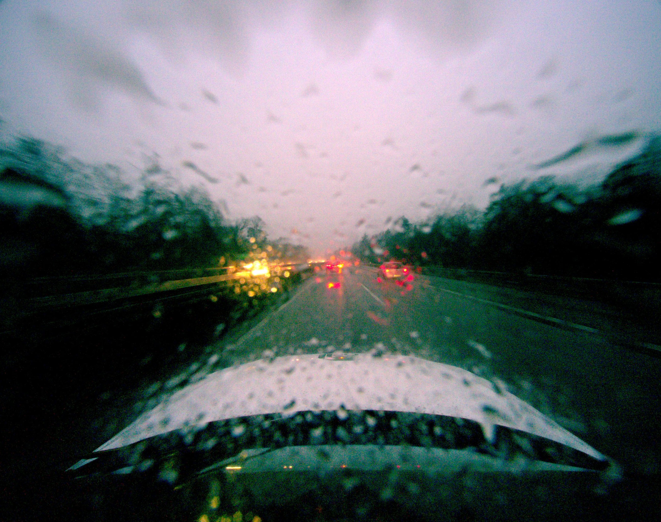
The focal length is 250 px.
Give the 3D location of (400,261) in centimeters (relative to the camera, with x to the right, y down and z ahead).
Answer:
(430, 15, 1618)

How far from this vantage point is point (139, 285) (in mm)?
4823

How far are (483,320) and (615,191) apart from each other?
37599mm

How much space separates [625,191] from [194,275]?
43350 mm

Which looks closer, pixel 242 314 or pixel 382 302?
pixel 242 314

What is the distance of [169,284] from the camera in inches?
234

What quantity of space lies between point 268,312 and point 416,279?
11.1 metres

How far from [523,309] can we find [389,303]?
9122 mm

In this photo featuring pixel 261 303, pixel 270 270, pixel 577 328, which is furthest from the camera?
pixel 270 270

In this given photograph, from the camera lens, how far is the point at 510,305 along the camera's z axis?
7903mm

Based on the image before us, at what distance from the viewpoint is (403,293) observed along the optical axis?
16073 mm

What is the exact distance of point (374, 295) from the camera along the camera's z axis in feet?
35.3

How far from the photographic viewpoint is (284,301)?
31.1 ft

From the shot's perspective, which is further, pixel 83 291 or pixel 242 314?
pixel 242 314

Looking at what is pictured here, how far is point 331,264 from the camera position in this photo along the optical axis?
1024 inches

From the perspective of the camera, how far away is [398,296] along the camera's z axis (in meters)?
16.1

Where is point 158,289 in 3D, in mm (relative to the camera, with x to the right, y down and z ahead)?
(-4054, 684, 5683)

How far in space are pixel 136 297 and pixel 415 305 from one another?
7511 mm

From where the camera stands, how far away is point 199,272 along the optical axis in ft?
23.5

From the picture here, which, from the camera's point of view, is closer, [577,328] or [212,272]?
[577,328]

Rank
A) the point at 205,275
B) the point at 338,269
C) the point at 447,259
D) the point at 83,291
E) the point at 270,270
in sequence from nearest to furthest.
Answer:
the point at 83,291, the point at 205,275, the point at 270,270, the point at 447,259, the point at 338,269

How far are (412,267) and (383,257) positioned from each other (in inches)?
77.9

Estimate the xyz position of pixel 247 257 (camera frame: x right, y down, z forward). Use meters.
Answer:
(-11.69, -0.28, 33.03)
